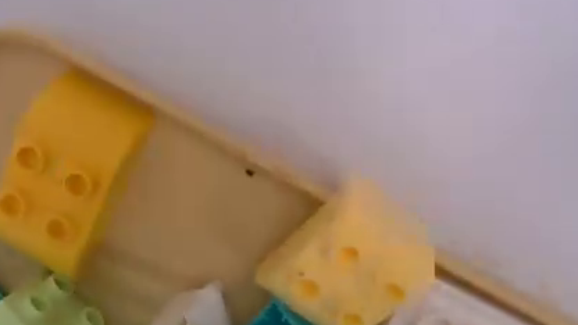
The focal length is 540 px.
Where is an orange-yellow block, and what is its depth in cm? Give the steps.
Pixel: (71, 165)
Endpoints: (22, 251), (106, 85)
Apparent size = sqrt((106 - 22)^2 + (251 - 85)^2) = 186 px
Physical size: about 5.8 cm
Depth = focal length * physical size / apparent size = 540 * 5.8 / 186 = 16.8 cm
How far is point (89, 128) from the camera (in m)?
0.159
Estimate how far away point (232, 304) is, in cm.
18.7
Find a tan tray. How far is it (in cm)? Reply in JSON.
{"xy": [188, 134], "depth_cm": 17.4}
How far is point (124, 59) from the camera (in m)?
0.172
